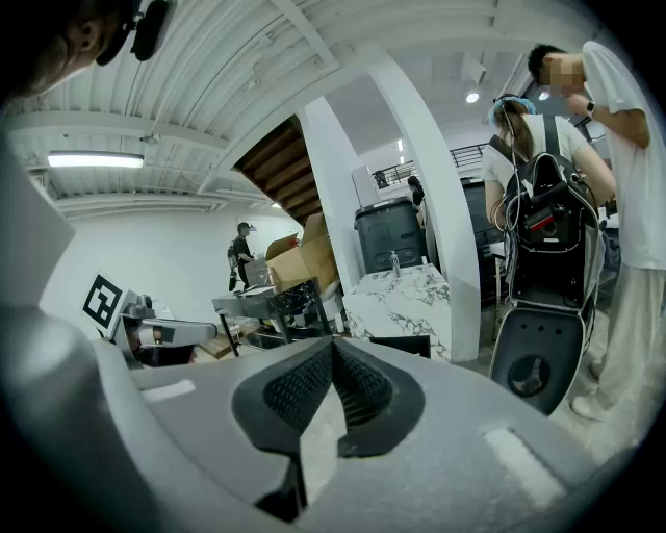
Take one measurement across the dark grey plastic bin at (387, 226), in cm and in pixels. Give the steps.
Actual size ≈ 52.0 cm
Edge pixels: (360, 243), (419, 228)
Size in the image = √((419 - 360)² + (243 - 228)²) = 61 px
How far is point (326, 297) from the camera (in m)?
1.59
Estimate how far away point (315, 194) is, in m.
2.55
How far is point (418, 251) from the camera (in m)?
1.18
